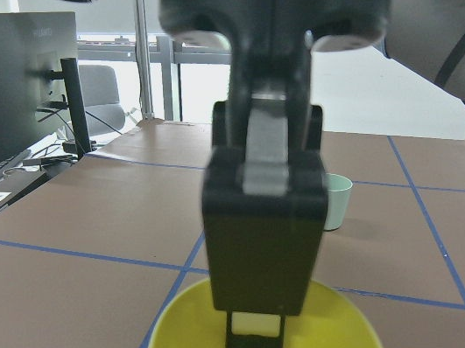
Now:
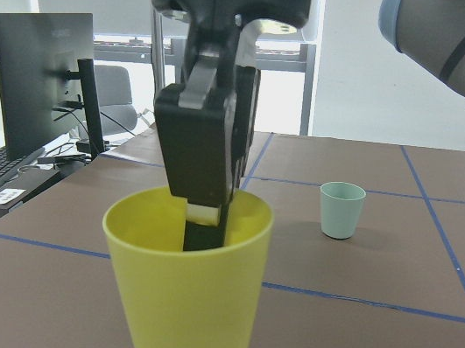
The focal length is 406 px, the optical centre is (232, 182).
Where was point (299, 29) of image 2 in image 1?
moved
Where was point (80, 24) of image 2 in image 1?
[62, 23]
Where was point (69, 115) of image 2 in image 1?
[54, 116]
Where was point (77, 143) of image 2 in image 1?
[63, 144]
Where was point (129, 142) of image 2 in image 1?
[115, 140]
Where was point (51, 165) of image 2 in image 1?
[37, 167]
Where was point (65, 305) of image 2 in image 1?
[53, 307]
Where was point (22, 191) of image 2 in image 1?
[7, 193]
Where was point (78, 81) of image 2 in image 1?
[62, 81]
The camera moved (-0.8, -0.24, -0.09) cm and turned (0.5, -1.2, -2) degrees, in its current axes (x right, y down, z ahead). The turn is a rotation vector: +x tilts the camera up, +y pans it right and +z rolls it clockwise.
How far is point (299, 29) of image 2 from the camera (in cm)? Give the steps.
In image 1: it moved, so can't triangulate
Estimated depth: about 19.8 cm
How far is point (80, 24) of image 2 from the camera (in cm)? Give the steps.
In image 1: (62, 23)
Lens distortion: small
Corrected for the turn = (62, 23) rotated by (-0.5, 1.2, 2) degrees = (78, 23)
Disparity in x = 78 - 80 = -2 px, too small to triangulate
Estimated depth: about 114.1 cm
